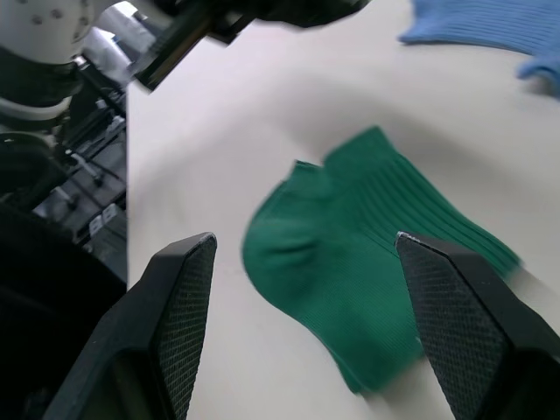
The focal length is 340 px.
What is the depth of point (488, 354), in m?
0.061
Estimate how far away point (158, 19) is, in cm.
19.9
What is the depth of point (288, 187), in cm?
22.6
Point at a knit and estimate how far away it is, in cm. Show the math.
Location: (321, 258)
Edge pixels: (296, 319), (434, 188)
Size in pixels = √((434 − 296)² + (319 − 188)²) = 190 px
Real size ≈ 9.6 cm
Depth = focal length × real size ÷ size in pixels = 340 × 9.6 ÷ 190 = 17.2 cm
